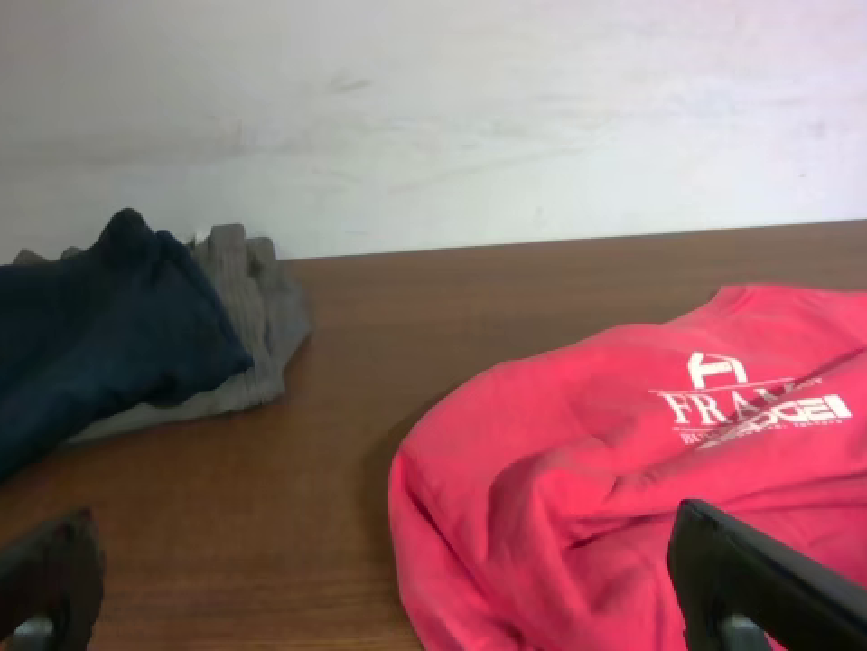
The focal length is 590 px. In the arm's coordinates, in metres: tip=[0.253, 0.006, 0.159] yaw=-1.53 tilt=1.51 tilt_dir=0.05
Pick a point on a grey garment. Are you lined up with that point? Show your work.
Grey garment: pixel (262, 295)
Where the gripper would land, going straight down: below the picture
Gap right in the picture ~ -0.122 m
Gap up in the picture ~ 0.391 m
Picture right, in the arm's axes = (cos(yaw), sin(yaw)) = (cos(-1.53), sin(-1.53)) = (0.041, -0.999)
Picture up, in the arm's axes = (-sin(yaw), cos(yaw)) = (0.999, 0.041)
Move = gap right * picture right + gap up * picture up = -0.122 * (0.041, -0.999) + 0.391 * (0.999, 0.041) = (0.386, 0.138) m
Target = tip + move = (0.253, 0.006) + (0.386, 0.138) = (0.639, 0.144) m
Distance to move = sqrt(0.386**2 + 0.138**2) = 0.410 m
Lined up (within 0.02 m)? 0.410 >= 0.02, so no
